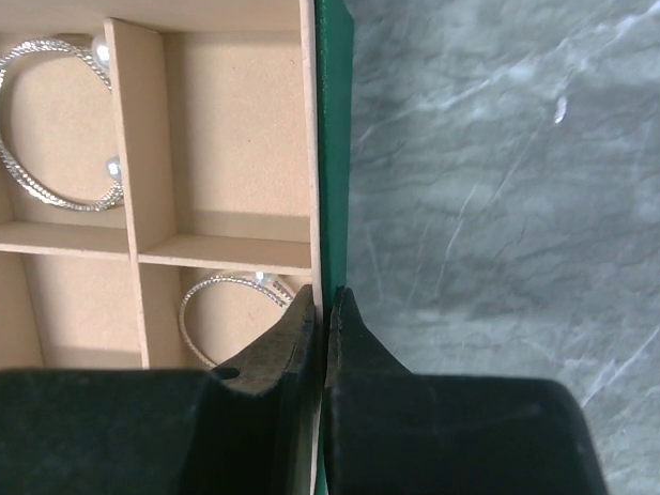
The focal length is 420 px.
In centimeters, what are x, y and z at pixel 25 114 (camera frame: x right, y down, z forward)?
(-11.9, -5.2, 16.5)

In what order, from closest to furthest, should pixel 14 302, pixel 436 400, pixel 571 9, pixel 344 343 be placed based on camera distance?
pixel 436 400 → pixel 344 343 → pixel 571 9 → pixel 14 302

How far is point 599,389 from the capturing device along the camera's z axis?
180mm

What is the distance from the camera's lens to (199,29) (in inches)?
5.84

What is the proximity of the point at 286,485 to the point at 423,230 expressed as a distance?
0.396 ft

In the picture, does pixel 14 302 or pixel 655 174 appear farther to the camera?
pixel 14 302

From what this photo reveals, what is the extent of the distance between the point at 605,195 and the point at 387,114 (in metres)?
0.09

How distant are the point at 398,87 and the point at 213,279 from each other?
10.6cm

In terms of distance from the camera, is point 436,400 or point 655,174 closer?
point 436,400

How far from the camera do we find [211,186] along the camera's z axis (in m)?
0.17

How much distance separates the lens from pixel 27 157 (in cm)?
17.0

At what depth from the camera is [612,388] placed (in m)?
0.18

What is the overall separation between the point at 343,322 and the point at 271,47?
0.10 meters

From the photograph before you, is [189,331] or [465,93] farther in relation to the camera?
[189,331]

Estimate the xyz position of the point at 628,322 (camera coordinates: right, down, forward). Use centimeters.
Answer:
(12.3, 3.1, 16.9)

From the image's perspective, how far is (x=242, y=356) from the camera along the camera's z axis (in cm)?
8.6

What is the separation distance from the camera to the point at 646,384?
0.18m

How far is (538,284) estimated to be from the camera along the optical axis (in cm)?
17.0

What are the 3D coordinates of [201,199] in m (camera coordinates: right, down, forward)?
(-0.052, -0.020, 0.173)

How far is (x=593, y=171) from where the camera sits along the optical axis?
154 millimetres

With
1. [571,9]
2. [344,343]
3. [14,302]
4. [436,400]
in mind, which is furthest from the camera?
[14,302]

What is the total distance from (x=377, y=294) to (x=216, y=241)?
71 millimetres

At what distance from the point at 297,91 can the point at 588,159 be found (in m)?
0.11
